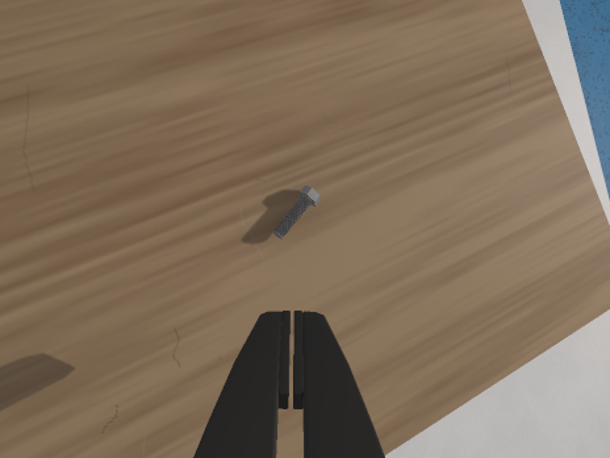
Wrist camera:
- Tell me the distance from the camera to point column 321, row 49. (in centimeters)
- 18cm.
- How far away does the bolt at column 297, row 211 sit from the point where this was shot (centimeters)?
- 16cm.
- what is distance of point column 376, row 407 to the camera
(in centimeters)
- 18cm.
- how far the bolt at column 297, row 211 from point column 552, row 148
(in centimeters)
- 11cm.
- Which is the more faraway one, point column 25, row 204 or point column 368, row 162?
- Point column 368, row 162.
